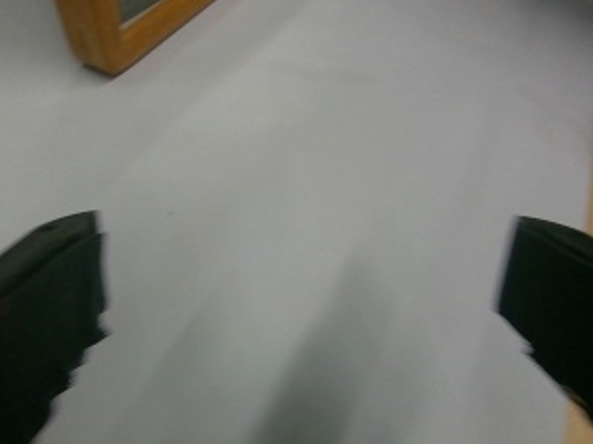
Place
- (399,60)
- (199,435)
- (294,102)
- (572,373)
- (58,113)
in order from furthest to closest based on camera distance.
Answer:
(399,60)
(294,102)
(58,113)
(199,435)
(572,373)

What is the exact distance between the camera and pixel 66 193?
0.143 m

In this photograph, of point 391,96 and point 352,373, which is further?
point 391,96

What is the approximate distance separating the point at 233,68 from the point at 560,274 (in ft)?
0.539

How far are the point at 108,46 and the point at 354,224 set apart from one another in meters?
0.122

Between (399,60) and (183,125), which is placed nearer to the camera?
(183,125)

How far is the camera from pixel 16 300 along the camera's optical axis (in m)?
0.057

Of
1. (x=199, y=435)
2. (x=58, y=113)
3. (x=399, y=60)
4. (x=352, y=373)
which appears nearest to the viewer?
(x=199, y=435)

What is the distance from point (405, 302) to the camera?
0.154 meters

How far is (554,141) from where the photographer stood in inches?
8.93

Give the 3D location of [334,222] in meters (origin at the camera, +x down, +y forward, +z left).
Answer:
(0.000, 0.165, -0.014)

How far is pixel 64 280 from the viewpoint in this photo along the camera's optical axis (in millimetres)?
68

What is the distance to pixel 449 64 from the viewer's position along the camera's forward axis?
24.3 cm

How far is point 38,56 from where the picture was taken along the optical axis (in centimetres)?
17.5

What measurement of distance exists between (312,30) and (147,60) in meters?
0.091

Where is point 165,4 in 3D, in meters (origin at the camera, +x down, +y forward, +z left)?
(-0.098, 0.188, 0.059)

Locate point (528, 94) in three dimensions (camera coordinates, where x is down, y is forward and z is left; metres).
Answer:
(-0.070, 0.246, -0.127)

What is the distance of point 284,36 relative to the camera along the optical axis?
222 millimetres

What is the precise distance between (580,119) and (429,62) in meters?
0.086

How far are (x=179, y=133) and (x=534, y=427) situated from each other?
6.31 inches

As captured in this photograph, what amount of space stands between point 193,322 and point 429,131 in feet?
0.465

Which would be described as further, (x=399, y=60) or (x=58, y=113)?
(x=399, y=60)

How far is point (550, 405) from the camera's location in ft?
0.479
